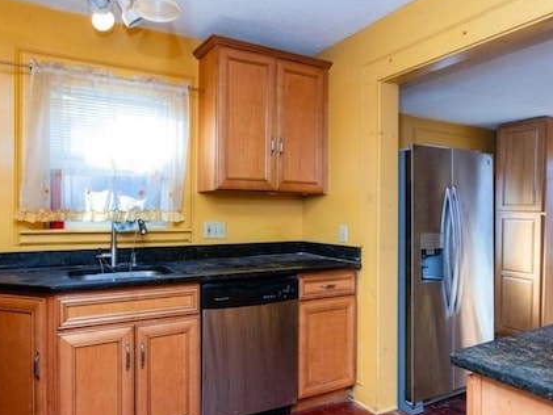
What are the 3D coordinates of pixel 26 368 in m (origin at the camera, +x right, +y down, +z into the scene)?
(-1.16, 0.75, 1.76)

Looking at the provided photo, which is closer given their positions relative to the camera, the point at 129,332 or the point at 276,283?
the point at 129,332

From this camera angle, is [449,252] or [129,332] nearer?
[129,332]

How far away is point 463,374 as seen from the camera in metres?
2.85

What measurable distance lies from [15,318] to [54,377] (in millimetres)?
330

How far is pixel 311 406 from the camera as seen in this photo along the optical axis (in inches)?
100

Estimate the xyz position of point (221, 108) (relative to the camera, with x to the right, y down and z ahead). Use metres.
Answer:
(-0.35, -0.61, 2.47)

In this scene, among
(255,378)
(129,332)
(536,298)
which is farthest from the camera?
(536,298)

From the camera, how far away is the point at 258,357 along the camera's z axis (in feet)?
7.36

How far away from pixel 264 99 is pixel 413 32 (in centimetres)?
92

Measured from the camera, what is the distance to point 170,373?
2.01 meters

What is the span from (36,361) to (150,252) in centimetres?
89

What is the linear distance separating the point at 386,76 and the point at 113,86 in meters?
1.64

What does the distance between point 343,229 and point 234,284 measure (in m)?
0.94

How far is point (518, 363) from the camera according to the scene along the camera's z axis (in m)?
0.99

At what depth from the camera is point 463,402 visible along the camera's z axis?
2.79m

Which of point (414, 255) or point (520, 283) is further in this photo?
point (520, 283)

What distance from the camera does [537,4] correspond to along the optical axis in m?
1.79

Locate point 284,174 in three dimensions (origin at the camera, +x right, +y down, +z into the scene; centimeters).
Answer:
(4, -22, 271)

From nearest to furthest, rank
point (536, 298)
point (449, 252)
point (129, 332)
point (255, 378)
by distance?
point (129, 332) → point (255, 378) → point (449, 252) → point (536, 298)

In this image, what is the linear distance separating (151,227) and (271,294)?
34.4 inches

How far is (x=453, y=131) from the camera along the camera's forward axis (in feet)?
15.3

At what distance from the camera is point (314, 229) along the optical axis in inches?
119
